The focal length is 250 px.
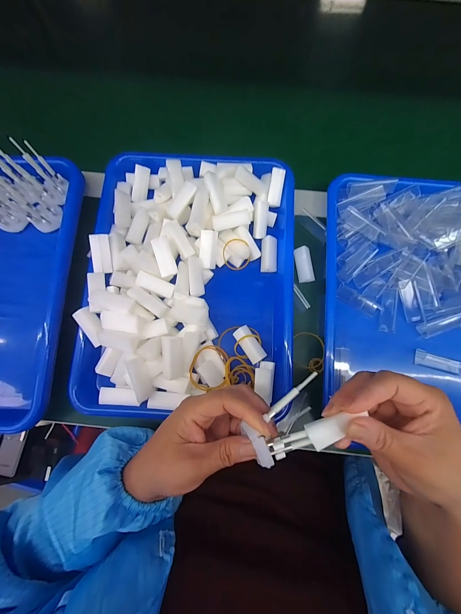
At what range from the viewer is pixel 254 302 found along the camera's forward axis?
0.33 m

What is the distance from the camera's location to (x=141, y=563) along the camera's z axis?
182 millimetres

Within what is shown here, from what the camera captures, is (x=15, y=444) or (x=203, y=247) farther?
(x=15, y=444)

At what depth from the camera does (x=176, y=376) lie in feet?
0.89

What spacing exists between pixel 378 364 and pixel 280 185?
0.26m

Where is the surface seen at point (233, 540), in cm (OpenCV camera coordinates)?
(0.3, 22.7, 24.5)

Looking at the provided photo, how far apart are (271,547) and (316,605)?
5.1 cm

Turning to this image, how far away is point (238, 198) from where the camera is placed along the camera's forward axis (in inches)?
12.34

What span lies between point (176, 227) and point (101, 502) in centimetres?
26.6

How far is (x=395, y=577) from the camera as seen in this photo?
0.593 ft

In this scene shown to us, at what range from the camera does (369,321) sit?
1.028ft

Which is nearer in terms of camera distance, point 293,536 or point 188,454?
point 188,454

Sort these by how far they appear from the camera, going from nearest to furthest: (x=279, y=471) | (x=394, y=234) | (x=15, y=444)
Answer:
(x=279, y=471) → (x=394, y=234) → (x=15, y=444)

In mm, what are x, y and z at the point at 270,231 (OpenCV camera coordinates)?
(53, -102, 338)

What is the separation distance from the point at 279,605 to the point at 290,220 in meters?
0.39

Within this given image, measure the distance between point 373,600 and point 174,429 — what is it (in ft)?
0.58

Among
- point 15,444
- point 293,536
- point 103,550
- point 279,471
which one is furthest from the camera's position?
point 15,444

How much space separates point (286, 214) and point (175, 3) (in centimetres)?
51.2

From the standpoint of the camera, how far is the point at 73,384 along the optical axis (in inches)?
10.82

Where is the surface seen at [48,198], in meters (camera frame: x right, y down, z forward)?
(-0.231, -0.138, 0.319)

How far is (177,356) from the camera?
27.3 cm

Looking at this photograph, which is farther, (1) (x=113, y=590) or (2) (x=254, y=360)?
(2) (x=254, y=360)

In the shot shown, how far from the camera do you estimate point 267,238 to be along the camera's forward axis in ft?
1.07
